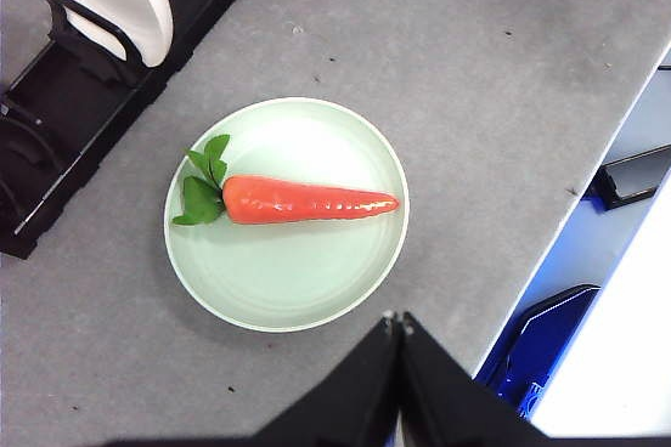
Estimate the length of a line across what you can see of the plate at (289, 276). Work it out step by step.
Real size ≈ 20.2 cm
Opposite edges: (286, 98), (286, 330)
Size in pixels = 330 - 98 = 232 px
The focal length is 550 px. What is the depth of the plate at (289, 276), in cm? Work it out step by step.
Depth = focal length * real size / size in pixels = 550 * 20.2 / 232 = 47.9 cm
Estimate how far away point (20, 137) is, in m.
0.487
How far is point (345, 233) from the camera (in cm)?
46.7
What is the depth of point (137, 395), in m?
0.439
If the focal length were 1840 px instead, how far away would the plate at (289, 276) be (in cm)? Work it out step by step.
Depth = focal length * real size / size in pixels = 1840 * 20.2 / 232 = 160.2 cm
